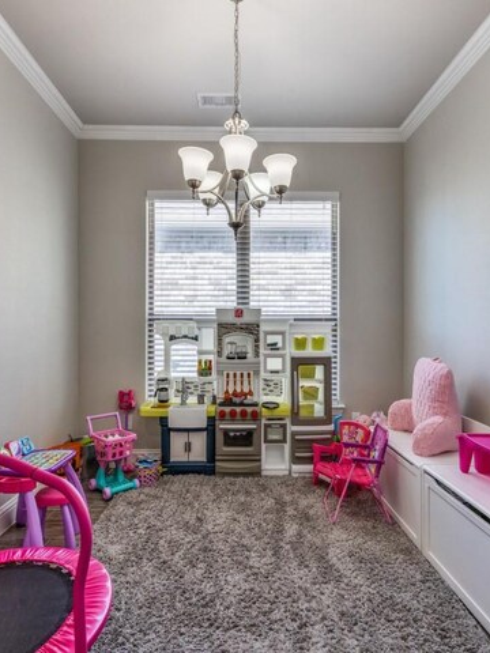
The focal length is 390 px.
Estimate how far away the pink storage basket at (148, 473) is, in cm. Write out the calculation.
Endpoints: (136, 473), (163, 473)
Physical size ≈ 21.7 cm
Apparent size = 163 - 136 = 27 px
Depth = focal length · physical size / apparent size = 390 · 21.7 / 27 = 313.4 cm
